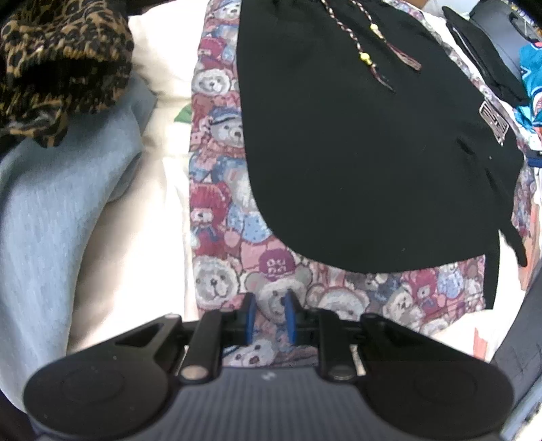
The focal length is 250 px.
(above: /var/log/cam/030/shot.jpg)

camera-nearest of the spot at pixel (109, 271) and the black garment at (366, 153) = The spot at pixel (109, 271).
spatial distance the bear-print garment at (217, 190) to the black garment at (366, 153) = 15 centimeters.
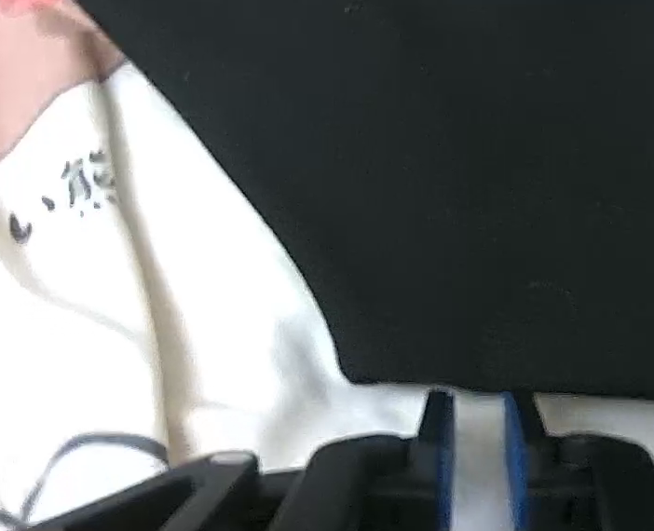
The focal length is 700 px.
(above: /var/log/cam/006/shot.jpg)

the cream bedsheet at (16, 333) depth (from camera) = 19 centimeters.
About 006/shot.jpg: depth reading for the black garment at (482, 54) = 23 centimeters.
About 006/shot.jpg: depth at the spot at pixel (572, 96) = 22 centimeters.
